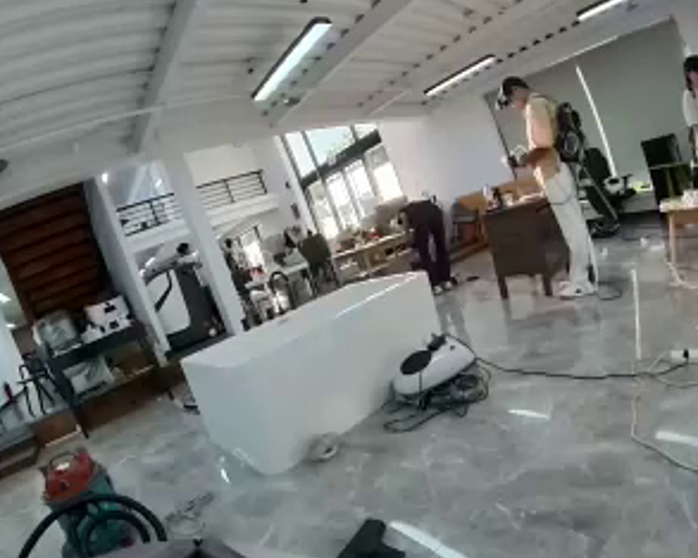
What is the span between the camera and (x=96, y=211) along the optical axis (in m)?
3.83

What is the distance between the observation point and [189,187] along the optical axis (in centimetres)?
406.7

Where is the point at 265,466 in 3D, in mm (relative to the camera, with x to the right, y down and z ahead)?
(-340, 853, 1493)

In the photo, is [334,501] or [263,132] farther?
[263,132]

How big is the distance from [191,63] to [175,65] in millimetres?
451

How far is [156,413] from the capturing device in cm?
280.3

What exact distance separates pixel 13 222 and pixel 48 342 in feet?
5.30

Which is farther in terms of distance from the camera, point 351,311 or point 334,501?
point 351,311

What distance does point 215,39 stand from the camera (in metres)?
2.85

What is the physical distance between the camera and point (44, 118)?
238.9cm

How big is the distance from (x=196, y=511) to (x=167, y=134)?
417.4cm

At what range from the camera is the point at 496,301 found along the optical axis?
344.4 centimetres

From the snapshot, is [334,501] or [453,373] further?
[453,373]

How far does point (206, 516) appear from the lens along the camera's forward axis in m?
1.23

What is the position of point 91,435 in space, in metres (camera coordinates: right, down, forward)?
(-2.365, 1.434, 2.583)

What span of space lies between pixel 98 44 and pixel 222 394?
263.9cm

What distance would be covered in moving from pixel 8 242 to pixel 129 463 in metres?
3.58

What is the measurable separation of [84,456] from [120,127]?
140.06 inches

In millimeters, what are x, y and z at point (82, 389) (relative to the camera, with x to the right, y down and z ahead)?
(-3001, 1193, 3222)

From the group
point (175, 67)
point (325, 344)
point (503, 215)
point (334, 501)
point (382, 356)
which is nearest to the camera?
point (334, 501)

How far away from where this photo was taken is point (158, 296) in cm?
408.7

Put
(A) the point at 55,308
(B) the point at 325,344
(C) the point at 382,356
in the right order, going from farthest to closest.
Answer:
(A) the point at 55,308, (C) the point at 382,356, (B) the point at 325,344

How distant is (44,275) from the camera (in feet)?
12.51
